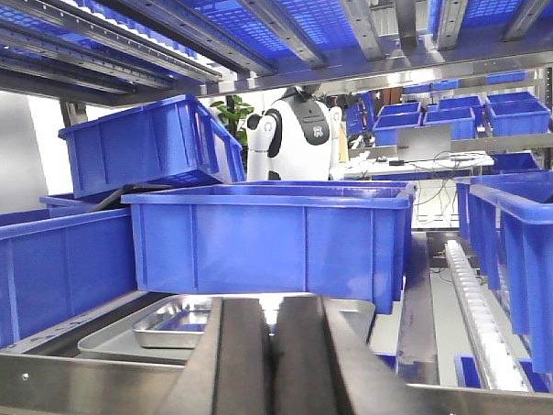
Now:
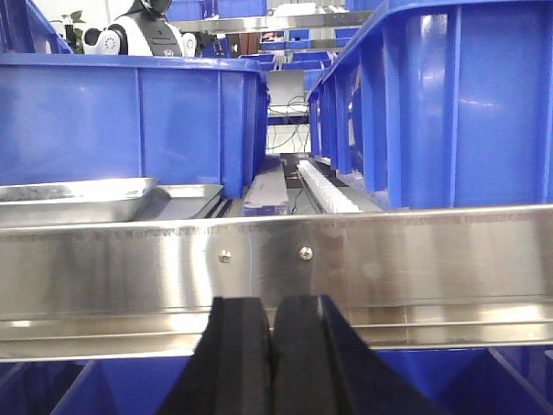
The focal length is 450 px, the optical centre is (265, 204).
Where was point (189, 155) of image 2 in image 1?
[345, 273]
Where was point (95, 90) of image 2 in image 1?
[272, 221]
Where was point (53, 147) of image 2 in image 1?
[239, 263]
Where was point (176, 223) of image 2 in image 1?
hidden
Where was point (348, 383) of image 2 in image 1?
on the gripper
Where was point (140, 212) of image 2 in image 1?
hidden
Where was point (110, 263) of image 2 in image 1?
hidden
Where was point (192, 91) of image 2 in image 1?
[349, 222]
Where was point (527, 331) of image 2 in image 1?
out of view
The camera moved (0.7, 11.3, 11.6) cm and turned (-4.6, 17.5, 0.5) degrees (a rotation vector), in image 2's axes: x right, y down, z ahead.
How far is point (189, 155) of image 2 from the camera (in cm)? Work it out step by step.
In image 1: (345, 273)
Lens distortion: small
With the camera's turn undone = (345, 273) rotated by (4.6, -17.5, -0.5) degrees = (207, 236)
Parallax in y = 236 - 155 = 81 px
Pixels from centre = 236 - 204 = 32 px
Depth = (focal length · move down - pixels from centre · move ahead) / parallax = (450 · 11.3 - 32 · 11.6) / 81 = (5085 - 371.2) / 81 = 4713.8 / 81 = 58.2 cm
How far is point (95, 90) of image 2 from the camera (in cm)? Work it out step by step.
In image 1: (272, 221)
Lens distortion: small
With the camera's turn undone = (272, 221) rotated by (4.6, -17.5, -0.5) degrees = (131, 185)
Parallax in y = 185 - 90 = 95 px
Pixels from centre = 185 - 204 = -19 px
Depth = (focal length · move down - pixels from centre · move ahead) / parallax = (450 · 11.3 - (-19) · 11.6) / 95 = (5085 - (-220.4)) / 95 = 5305.4 / 95 = 55.8 cm
